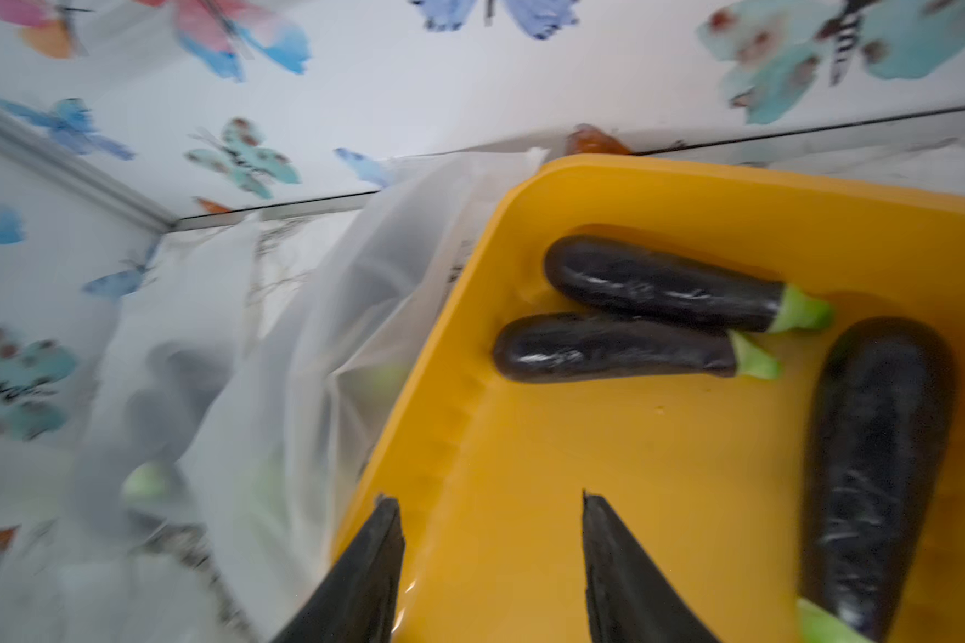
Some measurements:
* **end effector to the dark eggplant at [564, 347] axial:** 0.125 m
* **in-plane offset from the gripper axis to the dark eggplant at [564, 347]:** Right by 0.048 m, down by 0.028 m
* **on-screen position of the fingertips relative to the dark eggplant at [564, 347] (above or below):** Below
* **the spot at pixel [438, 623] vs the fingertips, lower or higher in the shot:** Lower
